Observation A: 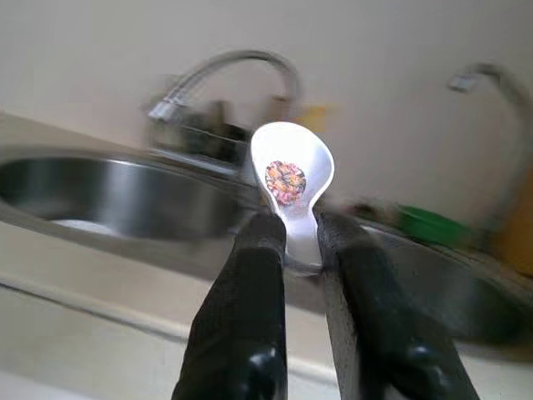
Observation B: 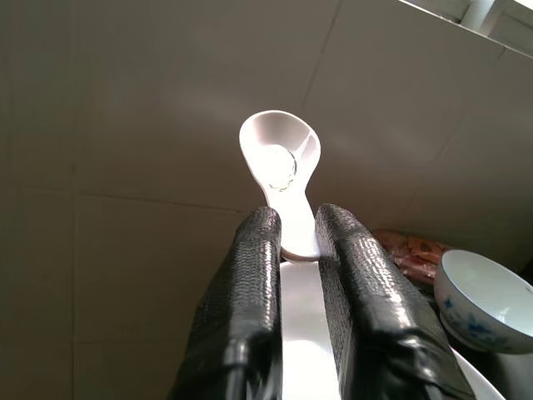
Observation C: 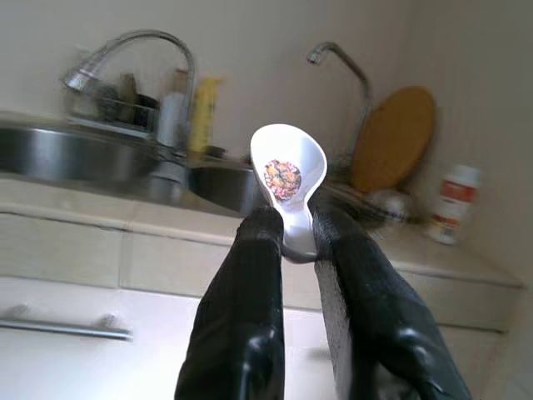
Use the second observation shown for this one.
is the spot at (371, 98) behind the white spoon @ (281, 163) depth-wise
yes
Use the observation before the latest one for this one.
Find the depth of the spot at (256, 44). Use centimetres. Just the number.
29.1
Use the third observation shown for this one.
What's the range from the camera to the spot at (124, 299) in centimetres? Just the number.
38.5
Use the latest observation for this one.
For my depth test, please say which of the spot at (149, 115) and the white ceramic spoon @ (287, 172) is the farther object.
spot at (149, 115)
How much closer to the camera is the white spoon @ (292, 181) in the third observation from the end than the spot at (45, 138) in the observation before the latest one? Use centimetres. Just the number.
14.6
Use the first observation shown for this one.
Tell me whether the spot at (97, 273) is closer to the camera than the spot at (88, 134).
yes
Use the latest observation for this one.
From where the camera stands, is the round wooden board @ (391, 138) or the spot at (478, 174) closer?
spot at (478, 174)
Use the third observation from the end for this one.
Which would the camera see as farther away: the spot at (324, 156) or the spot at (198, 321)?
spot at (324, 156)
